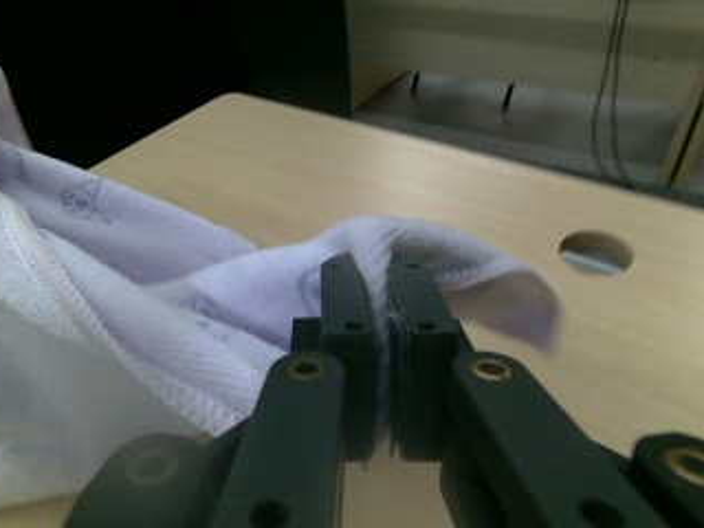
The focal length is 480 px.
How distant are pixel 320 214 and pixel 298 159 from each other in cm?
10.9

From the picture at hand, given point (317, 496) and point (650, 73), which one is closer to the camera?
point (317, 496)

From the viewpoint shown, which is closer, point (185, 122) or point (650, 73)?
point (185, 122)

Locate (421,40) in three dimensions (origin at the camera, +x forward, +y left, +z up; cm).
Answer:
(149.8, -21.4, 69.6)

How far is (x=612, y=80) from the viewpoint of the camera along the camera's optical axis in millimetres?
1304

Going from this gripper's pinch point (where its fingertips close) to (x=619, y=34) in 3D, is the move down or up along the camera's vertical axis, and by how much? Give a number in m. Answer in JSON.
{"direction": "up", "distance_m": 0.582}

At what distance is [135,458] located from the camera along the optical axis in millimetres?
56

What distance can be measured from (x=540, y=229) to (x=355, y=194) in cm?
16.9

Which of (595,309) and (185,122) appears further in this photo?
(185,122)

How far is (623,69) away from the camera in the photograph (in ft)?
4.18

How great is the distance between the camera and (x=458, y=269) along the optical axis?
132 mm

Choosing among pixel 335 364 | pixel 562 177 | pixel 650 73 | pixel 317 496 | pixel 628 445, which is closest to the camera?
pixel 317 496

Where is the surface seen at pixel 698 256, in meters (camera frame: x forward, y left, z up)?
(0.353, -0.247, 0.006)

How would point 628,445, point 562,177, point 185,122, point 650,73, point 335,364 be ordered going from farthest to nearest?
point 650,73, point 185,122, point 562,177, point 628,445, point 335,364

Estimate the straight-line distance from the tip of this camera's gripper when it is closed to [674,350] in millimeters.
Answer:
274

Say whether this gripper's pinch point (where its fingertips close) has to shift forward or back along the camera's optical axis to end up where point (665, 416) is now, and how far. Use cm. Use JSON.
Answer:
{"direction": "forward", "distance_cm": 16.0}

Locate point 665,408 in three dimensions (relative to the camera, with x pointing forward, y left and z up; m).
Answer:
(0.276, -0.175, -0.081)

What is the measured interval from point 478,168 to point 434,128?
1394mm

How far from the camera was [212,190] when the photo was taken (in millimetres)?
509

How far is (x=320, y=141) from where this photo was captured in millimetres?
550

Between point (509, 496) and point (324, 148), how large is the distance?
51.0 cm

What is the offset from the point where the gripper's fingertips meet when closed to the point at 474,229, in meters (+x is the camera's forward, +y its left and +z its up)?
(0.294, -0.099, 0.035)

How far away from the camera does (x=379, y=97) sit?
6.699ft

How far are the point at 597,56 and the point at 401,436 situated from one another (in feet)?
4.82

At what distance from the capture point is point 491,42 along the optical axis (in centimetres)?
139.4

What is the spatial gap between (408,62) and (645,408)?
4.889ft

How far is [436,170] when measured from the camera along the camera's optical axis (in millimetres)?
476
